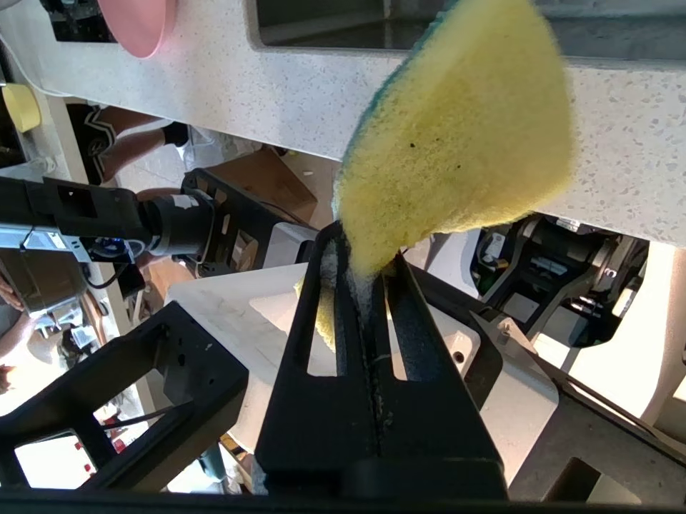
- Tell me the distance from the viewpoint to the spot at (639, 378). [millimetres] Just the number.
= 962
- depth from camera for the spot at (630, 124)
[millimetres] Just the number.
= 282
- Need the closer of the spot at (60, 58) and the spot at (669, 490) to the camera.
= spot at (669, 490)
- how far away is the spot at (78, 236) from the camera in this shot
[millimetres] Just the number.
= 479
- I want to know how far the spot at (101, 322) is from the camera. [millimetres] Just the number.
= 1455
